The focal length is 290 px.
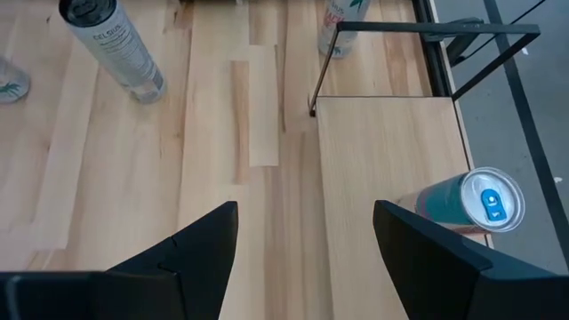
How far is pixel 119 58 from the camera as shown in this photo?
0.33 meters

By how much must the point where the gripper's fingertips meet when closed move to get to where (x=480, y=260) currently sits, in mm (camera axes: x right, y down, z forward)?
(33, 3, -47)

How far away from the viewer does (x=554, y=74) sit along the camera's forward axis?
1553 millimetres

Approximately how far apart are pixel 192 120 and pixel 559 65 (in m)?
2.06

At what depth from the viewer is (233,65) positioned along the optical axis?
45.7cm

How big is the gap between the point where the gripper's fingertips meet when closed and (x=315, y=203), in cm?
29.6

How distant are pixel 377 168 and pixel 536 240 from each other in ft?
4.58

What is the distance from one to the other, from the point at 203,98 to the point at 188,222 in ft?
0.61

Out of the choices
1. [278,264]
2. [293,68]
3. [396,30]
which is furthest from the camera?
[293,68]

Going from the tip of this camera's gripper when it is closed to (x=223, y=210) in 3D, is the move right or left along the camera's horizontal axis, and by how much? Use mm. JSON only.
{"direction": "left", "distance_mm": 30}

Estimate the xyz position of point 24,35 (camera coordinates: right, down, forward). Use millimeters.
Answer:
(-405, -198, 451)

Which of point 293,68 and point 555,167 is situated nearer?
point 293,68

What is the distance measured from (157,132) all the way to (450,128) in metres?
0.41

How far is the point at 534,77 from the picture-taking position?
1537 millimetres

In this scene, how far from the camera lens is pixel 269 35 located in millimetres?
478

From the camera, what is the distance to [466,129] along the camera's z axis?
4.674 ft

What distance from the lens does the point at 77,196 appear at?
0.38 m

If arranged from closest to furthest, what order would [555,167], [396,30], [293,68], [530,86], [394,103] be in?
[396,30] < [394,103] < [293,68] < [555,167] < [530,86]

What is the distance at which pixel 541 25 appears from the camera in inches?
64.98

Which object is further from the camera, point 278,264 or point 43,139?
point 43,139

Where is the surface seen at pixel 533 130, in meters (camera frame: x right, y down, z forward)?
(1.267, -0.156, 1.441)

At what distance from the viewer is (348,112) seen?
39.4 cm

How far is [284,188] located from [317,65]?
211 millimetres

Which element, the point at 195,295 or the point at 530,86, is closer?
the point at 195,295

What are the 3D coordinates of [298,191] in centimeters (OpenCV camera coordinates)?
(2.2, 4.2, 40.3)

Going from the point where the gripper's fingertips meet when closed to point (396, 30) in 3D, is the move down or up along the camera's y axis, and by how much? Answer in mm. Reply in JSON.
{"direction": "up", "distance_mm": 141}

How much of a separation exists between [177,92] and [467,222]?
40.2 centimetres
